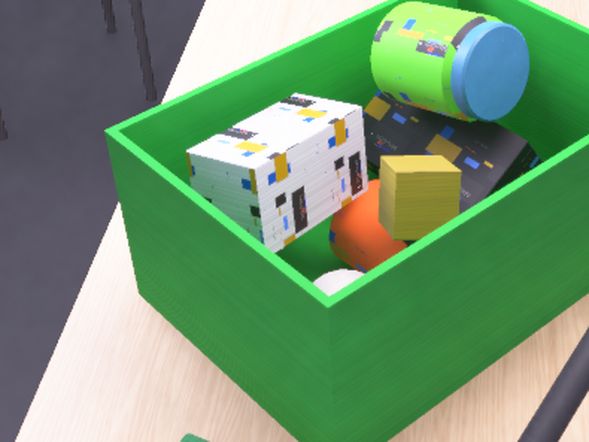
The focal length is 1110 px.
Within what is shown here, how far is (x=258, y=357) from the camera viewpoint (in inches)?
31.79

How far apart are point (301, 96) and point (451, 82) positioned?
134 mm

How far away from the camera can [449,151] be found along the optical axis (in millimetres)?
921

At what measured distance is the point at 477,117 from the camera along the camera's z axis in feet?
2.806

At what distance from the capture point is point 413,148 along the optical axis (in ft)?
3.086

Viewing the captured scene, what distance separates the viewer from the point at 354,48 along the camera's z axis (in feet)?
3.176

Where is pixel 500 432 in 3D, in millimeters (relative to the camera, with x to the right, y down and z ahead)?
(153, 157, 813)

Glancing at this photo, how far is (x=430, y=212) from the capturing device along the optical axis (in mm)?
813

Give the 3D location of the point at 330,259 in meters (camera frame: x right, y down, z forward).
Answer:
(0.032, 0.033, 0.968)

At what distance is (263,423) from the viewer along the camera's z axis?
836 millimetres

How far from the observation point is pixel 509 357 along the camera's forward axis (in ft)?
2.852
